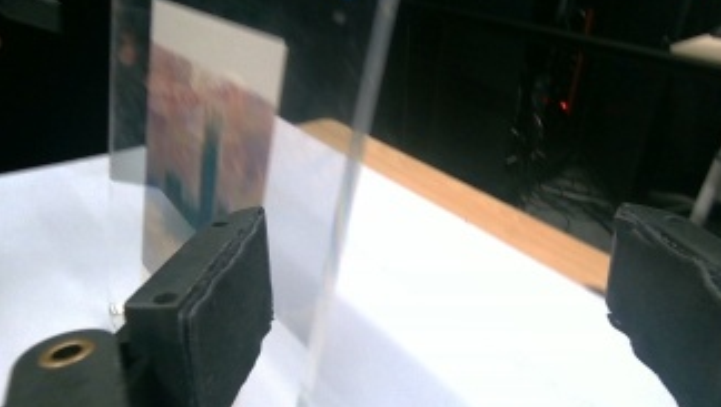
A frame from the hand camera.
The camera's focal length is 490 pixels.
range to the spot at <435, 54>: 67.8 inches
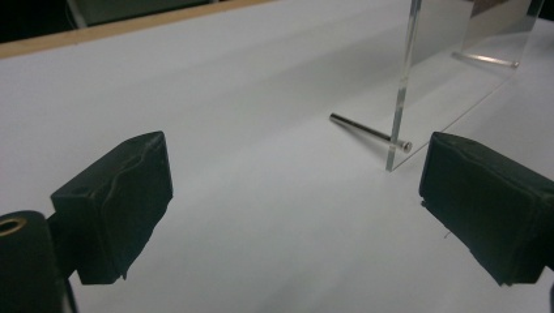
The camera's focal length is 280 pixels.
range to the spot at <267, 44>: 13.4 inches
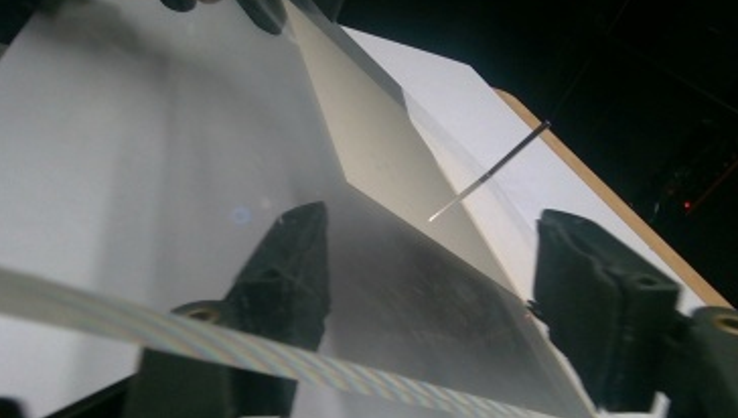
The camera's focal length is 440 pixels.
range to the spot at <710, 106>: 39.4 inches
